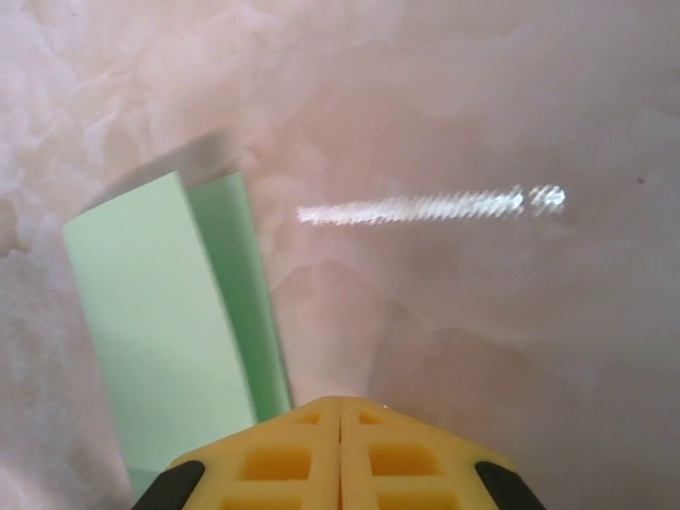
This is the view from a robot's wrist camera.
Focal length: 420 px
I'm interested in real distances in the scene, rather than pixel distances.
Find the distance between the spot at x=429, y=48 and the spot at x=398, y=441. 71 millimetres
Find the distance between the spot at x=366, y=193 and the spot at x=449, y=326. 33 millimetres
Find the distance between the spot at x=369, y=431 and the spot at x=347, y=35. 77 millimetres
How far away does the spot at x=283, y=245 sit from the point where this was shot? 104 millimetres
